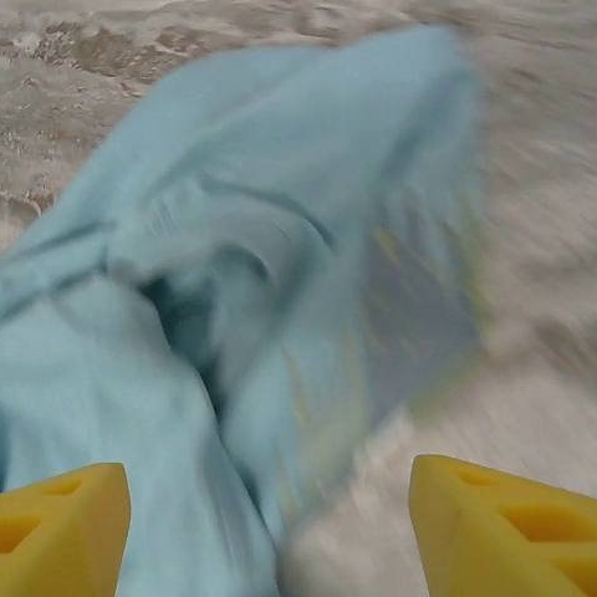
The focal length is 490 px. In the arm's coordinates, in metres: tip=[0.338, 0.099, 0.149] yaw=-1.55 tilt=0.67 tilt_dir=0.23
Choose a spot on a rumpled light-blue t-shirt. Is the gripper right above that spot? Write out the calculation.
Rumpled light-blue t-shirt: pixel (236, 249)
Spot straight below the gripper: (316, 437)
Gap right in the picture ≈ -0.022 m
Gap up in the picture ≈ 0.072 m
Picture right, in the arm's axes = (cos(yaw), sin(yaw)) = (cos(-1.55), sin(-1.55)) = (0.021, -1.000)
Picture up, in the arm's axes = (-sin(yaw), cos(yaw)) = (1.000, 0.021)
Move = gap right × picture right + gap up × picture up = -0.022 × (0.021, -1.000) + 0.072 × (1.000, 0.021) = (0.072, 0.024) m
New position = tip + move = (0.338, 0.099) + (0.072, 0.024) = (0.410, 0.123) m
Distance to move = √(0.072² + 0.024²) = 0.076 m
Lined up (within 0.02 m)? 0.076 ≥ 0.02, so no
